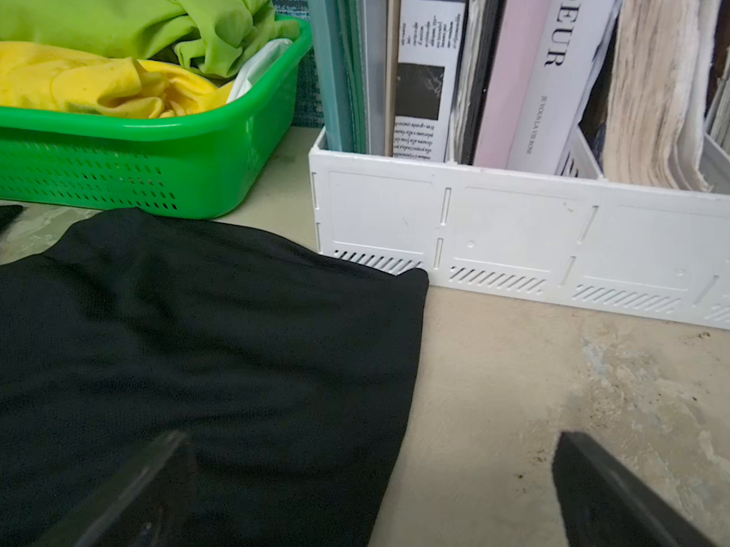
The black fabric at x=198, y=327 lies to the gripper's left.
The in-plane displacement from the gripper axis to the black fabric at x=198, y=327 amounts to 4.4 inches to the left and 2.6 inches down.
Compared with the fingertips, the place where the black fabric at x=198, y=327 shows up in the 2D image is higher.
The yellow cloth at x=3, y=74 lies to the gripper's left.
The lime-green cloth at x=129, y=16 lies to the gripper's left.
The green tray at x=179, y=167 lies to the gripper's left.
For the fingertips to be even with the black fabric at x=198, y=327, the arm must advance 5.1 inches.
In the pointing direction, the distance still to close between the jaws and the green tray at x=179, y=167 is 7.8 inches.
